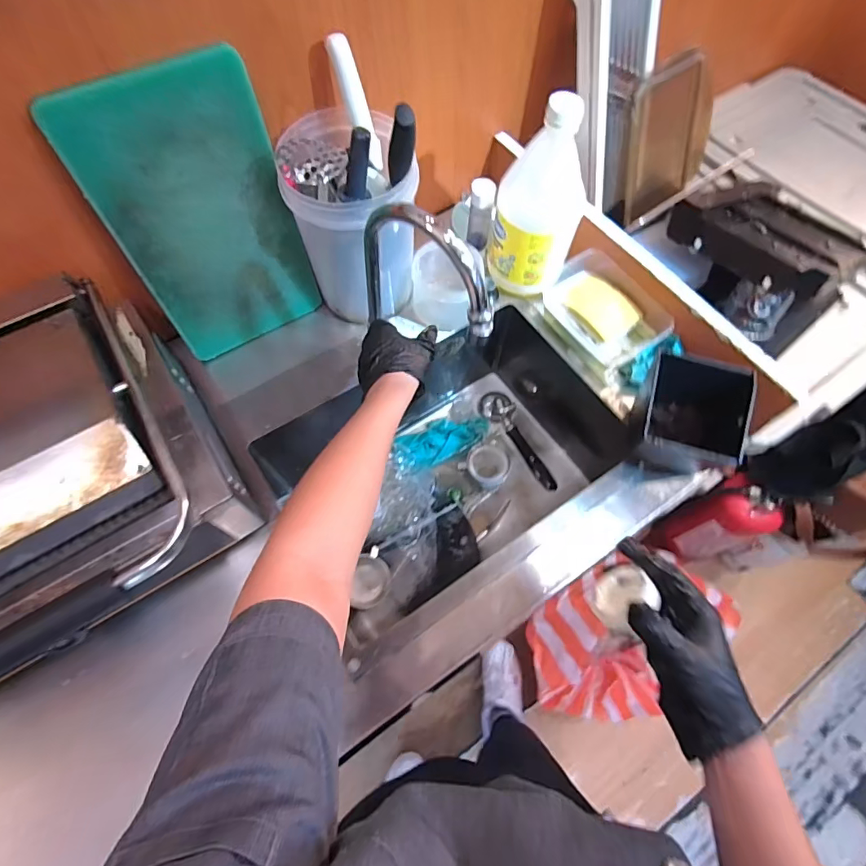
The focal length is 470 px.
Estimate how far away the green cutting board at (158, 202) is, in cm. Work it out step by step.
Endpoints: (134, 68), (228, 353)
Real size ≈ 36.3 cm
Size in pixels = sqrt((228 - 134)^2 + (353 - 68)^2) = 300 px
Distance = focal length * real size / size in pixels = 470 * 36.3 / 300 = 56.9 cm
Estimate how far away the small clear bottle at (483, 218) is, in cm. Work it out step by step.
Endpoints: (485, 177), (478, 251)
Real size ≈ 10.8 cm
Size in pixels = sqrt((485 - 478)^2 + (251 - 177)^2) = 74 px
Distance = focal length * real size / size in pixels = 470 * 10.8 / 74 = 68.6 cm
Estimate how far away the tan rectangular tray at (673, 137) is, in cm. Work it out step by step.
Endpoints: (697, 50), (627, 225)
Real size ≈ 32.3 cm
Size in pixels = sqrt((697 - 627)^2 + (225 - 50)^2) = 188 px
Distance = focal length * real size / size in pixels = 470 * 32.3 / 188 = 80.7 cm
